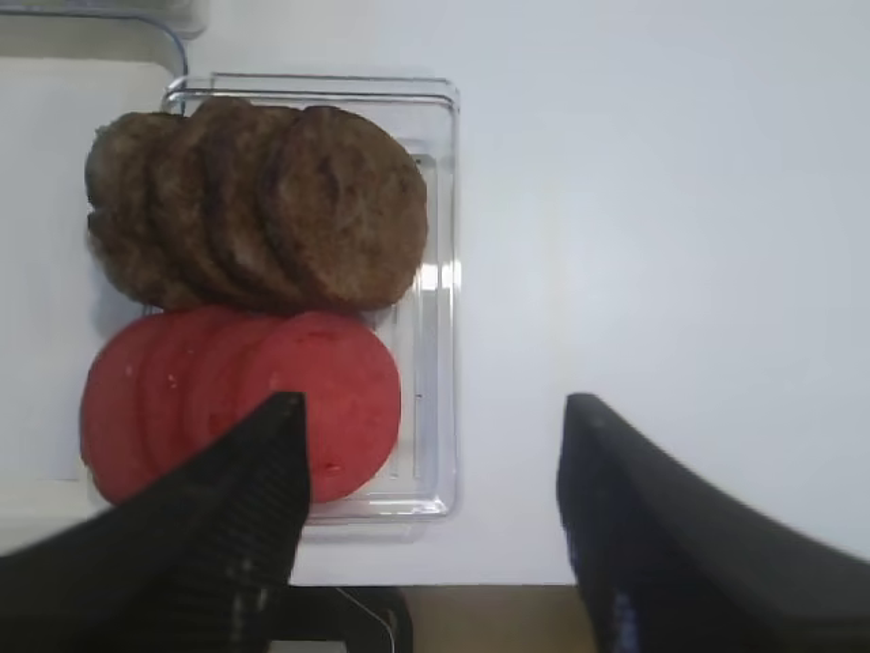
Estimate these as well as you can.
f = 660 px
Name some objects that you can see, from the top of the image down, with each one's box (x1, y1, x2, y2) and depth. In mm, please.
clear plastic tray: [0, 7, 458, 550], 347 mm
brown burger patty: [150, 98, 261, 309], 268 mm
brown burger patty: [261, 106, 427, 310], 300 mm
brown burger patty: [203, 106, 304, 312], 274 mm
brown burger patty: [86, 114, 203, 310], 257 mm
red round slice: [139, 306, 242, 473], 264 mm
red round slice: [238, 312, 401, 502], 304 mm
red round slice: [80, 314, 175, 503], 251 mm
red round slice: [182, 317, 281, 452], 268 mm

